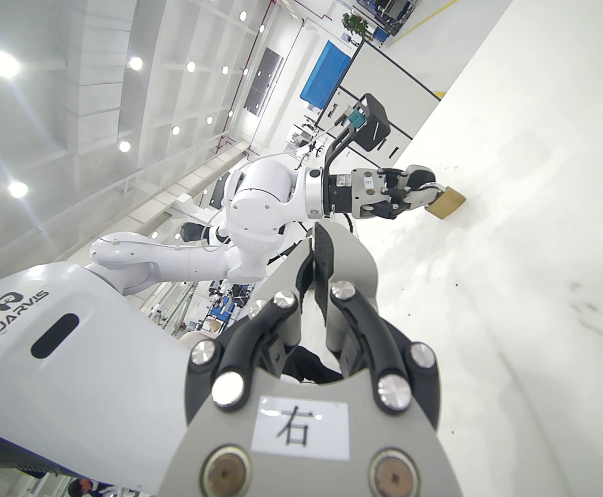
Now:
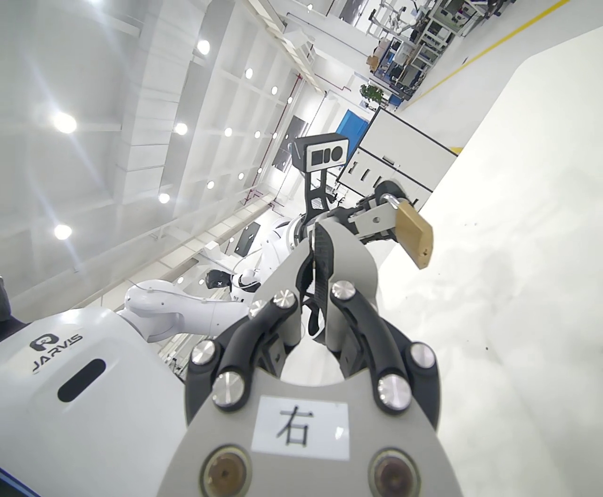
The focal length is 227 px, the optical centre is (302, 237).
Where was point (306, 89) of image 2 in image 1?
[280, 15]
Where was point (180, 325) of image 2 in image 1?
[157, 274]
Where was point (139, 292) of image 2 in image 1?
[105, 245]
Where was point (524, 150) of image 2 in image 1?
[513, 86]
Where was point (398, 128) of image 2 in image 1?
[383, 66]
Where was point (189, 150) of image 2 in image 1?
[147, 89]
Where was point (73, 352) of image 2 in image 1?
[41, 309]
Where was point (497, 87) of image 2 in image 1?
[486, 26]
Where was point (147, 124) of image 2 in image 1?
[96, 58]
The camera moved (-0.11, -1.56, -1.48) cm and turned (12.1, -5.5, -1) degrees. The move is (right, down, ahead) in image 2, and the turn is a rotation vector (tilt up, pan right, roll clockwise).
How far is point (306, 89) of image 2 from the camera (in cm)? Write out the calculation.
Same point in image 1: (280, 15)
Lens distortion: too large to triangulate
Depth ≈ 608.6 cm
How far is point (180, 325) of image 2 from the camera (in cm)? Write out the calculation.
Same point in image 1: (157, 274)
Lens distortion: small
With the camera's turn undone = (157, 274) rotated by (-12.1, 5.5, 1) degrees = (178, 320)
Disparity in y = 320 − 325 = -5 px, too small to triangulate
Depth ≈ 53.7 cm
